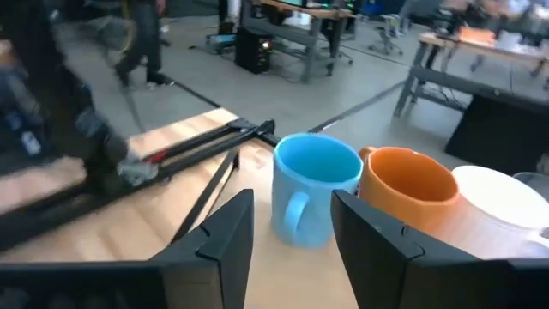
Operator: Packing a shelf left to right in the order shown in the photo, does the orange mug located at 408,185 go in after or before the white mug located at 494,226?
Robot: before
Operator: Camera's-eye view: which sideways move, left or right, would carry the gripper clear of the white mug located at 494,226?
Robot: left
Operator: Turned upside down, would this picture show the orange mug located at 408,185 on the gripper's left?
Robot: yes
